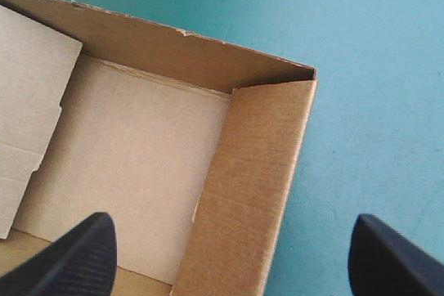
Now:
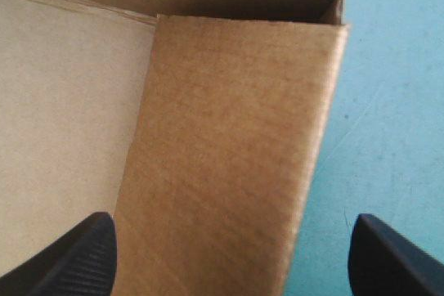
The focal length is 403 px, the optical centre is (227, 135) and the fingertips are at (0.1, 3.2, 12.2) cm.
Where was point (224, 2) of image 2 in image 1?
[266, 78]
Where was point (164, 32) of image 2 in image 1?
[234, 99]
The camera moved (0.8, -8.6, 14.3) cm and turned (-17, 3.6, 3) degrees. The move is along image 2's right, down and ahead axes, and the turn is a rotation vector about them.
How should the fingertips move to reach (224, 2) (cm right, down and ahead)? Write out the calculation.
Same point in image 1: (266, 78)
Lens distortion: small
Without the rotation = (266, 78) rotated by (17, -3.6, -3) degrees = (236, -54)
Disparity in y = -54 - 2 = -56 px
Pixels from centre = -54 - 135 = -189 px
Depth = (focal length * move down - pixels from centre * move ahead) / disparity = (403 * (-8.6) - (-189) * 14.3) / (-56) = (-3465.8 - (-2702.7)) / (-56) = -763.1 / (-56) = 13.6 cm
Right of the camera = (x - centre x) * depth / focal length = (224 - 227) * 13.6 / 403 = -0.1 cm
Down from the camera = (y - centre y) * depth / focal length = (2 - 135) * 13.6 / 403 = -4.5 cm
From the fingertips = (right, down, depth) - fingertips = (-0.1, -4.5, 13.6) - (0.1, 3.2, 12.2) = (-0.2, -7.7, 1.4) cm
If I closed now, would that point be between the fingertips? no
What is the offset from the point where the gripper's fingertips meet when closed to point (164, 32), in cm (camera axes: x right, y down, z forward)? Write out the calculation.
Same point in image 1: (234, 99)
Lens distortion: small
Without the rotation = (234, 99) rotated by (17, -3.6, -3) degrees = (203, -28)
Disparity in y = -28 - 32 = -60 px
Pixels from centre = -28 - 135 = -163 px
Depth = (focal length * move down - pixels from centre * move ahead) / disparity = (403 * (-8.6) - (-163) * 14.3) / (-60) = (-3465.8 - (-2330.9)) / (-60) = -1134.9 / (-60) = 18.9 cm
Right of the camera = (x - centre x) * depth / focal length = (164 - 227) * 18.9 / 403 = -3.0 cm
Down from the camera = (y - centre y) * depth / focal length = (32 - 135) * 18.9 / 403 = -4.8 cm
From the fingertips = (right, down, depth) - fingertips = (-3.0, -4.8, 18.9) - (0.1, 3.2, 12.2) = (-3.1, -8.0, 6.7) cm
If I closed now, would that point be between the fingertips? no
